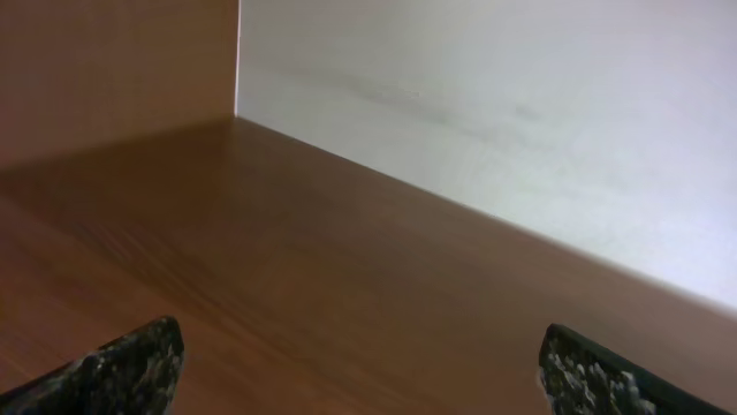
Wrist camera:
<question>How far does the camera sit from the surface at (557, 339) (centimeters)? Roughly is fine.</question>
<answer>9 cm.</answer>
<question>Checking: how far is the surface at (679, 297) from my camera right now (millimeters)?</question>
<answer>528 mm.</answer>
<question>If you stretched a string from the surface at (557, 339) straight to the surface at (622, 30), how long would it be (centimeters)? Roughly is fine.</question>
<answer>53 cm.</answer>
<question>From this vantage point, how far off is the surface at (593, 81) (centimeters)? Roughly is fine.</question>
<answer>50 cm.</answer>
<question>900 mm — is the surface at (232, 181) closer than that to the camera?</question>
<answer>Yes.</answer>
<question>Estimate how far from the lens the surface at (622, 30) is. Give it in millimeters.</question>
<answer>465 mm.</answer>
